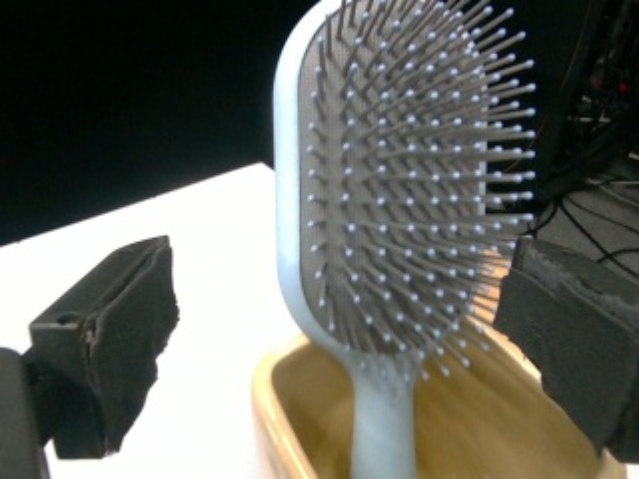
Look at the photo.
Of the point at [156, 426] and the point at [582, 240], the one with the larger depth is the point at [582, 240].
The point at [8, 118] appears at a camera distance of 0.547 metres.
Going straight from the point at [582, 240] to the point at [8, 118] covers 1.527 metres.
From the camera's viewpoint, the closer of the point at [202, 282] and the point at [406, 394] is the point at [406, 394].
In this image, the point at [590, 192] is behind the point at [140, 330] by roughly 1.565 metres.
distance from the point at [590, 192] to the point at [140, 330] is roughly 1.879 metres
